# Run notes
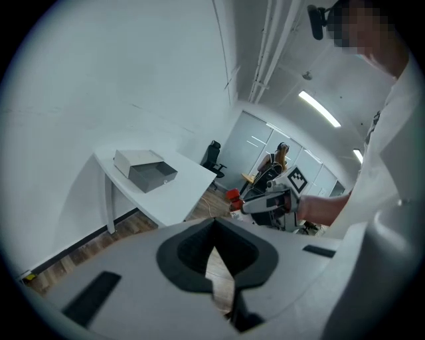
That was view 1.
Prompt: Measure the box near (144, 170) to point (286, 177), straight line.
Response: Approx. 0.56 metres

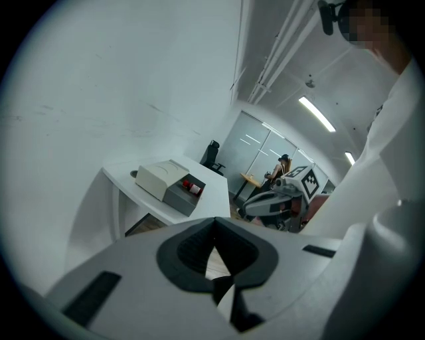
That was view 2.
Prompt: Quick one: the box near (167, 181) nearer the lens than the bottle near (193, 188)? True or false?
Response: True

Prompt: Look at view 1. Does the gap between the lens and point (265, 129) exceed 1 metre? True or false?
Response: True

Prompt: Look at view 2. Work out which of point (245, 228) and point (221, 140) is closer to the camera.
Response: Point (245, 228)

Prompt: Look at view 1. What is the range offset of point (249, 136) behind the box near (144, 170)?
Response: Approx. 2.07 metres

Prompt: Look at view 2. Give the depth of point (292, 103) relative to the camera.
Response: Approx. 1.94 metres

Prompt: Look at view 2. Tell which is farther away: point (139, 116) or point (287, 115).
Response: Point (287, 115)

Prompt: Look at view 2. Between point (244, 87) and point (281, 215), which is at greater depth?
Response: Point (244, 87)

